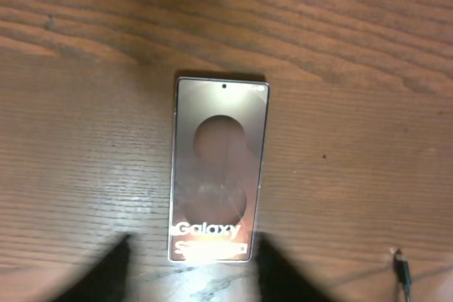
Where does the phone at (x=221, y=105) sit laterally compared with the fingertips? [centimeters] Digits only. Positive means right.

2.3

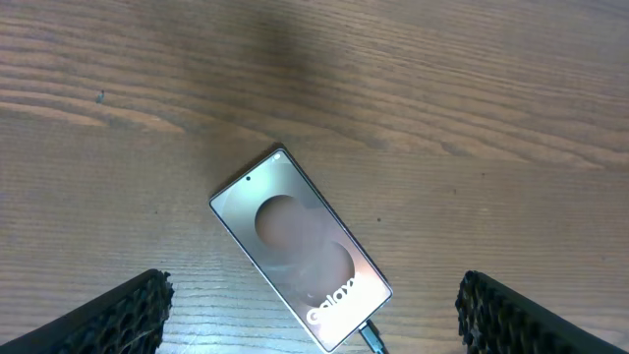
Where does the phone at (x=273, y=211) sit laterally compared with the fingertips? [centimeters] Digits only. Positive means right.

-3.7

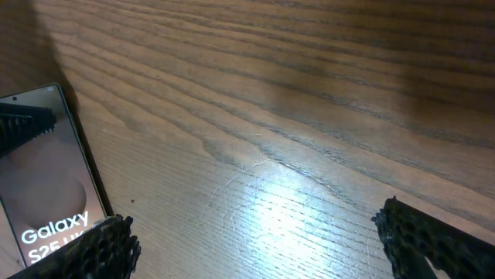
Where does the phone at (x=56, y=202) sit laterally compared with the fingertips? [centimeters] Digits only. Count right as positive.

-17.9

